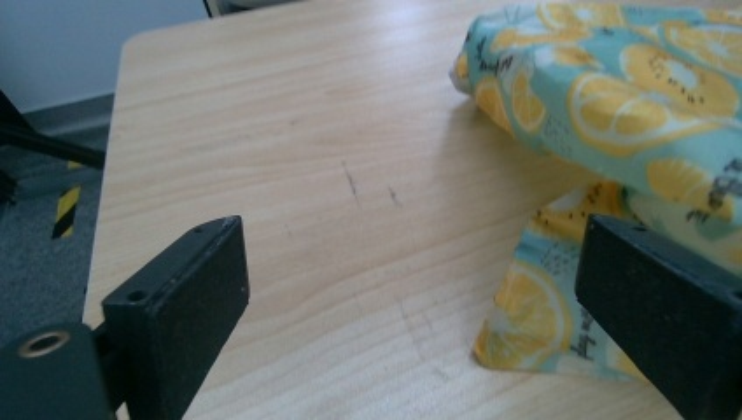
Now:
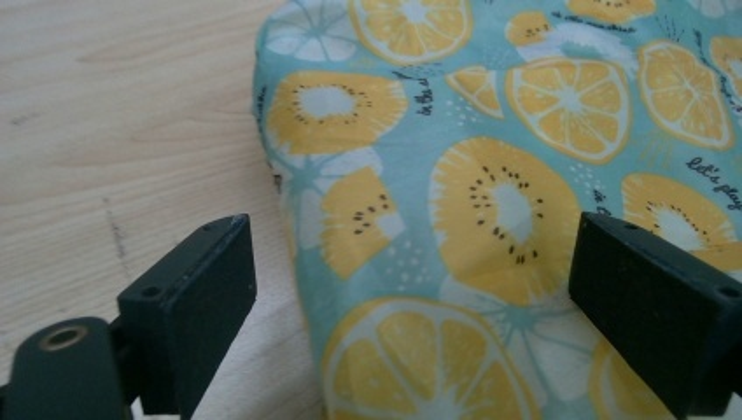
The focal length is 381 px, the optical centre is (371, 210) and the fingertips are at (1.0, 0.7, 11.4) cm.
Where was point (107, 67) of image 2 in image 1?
[344, 93]
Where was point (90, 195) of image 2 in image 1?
[334, 159]
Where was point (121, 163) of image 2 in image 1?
[354, 142]
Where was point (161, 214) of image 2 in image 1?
[379, 172]
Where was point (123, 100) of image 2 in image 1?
[354, 110]
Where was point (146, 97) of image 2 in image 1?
[368, 106]
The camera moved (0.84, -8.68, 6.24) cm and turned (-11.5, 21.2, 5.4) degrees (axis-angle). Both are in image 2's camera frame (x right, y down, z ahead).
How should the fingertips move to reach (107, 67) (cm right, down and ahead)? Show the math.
Match in image 1: (344, 93)
Lens distortion: small
Corrected for the turn = (344, 93) rotated by (11.5, -21.2, -5.4) degrees = (162, -7)
Parallax in y = -7 - 67 = -74 px
Pixels from centre = -7 - 210 = -217 px
Depth = (focal length * move down - pixels from centre * move ahead) / parallax = (381 * (-8.68) - (-217) * 6.24) / (-74) = (-3307.08 - (-1354.08)) / (-74) = -1953 / (-74) = 26.4 cm
Right of the camera ~ -18.5 cm
Down from the camera ~ -10.1 cm
Offset = (right, down, depth) - fingertips = (-18.5, -10.1, 26.4) - (1.0, 0.7, 11.4) = (-19.5, -10.8, 15.0) cm
If I closed now, would that point be between the fingertips? no
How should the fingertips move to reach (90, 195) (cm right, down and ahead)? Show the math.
Match in image 1: (334, 159)
Lens distortion: small
Corrected for the turn = (334, 159) rotated by (11.5, -21.2, -5.4) degrees = (163, 78)
Parallax in y = 78 - 195 = -117 px
Pixels from centre = 78 - 210 = -132 px
Depth = (focal length * move down - pixels from centre * move ahead) / parallax = (381 * (-8.68) - (-132) * 6.24) / (-117) = (-3307.08 - (-823.68)) / (-117) = -2483.4 / (-117) = 21.2 cm
Right of the camera ~ -15.8 cm
Down from the camera ~ -0.9 cm
Offset = (right, down, depth) - fingertips = (-15.8, -0.9, 21.2) - (1.0, 0.7, 11.4) = (-16.8, -1.6, 9.8) cm
If I closed now, would that point be between the fingertips? no
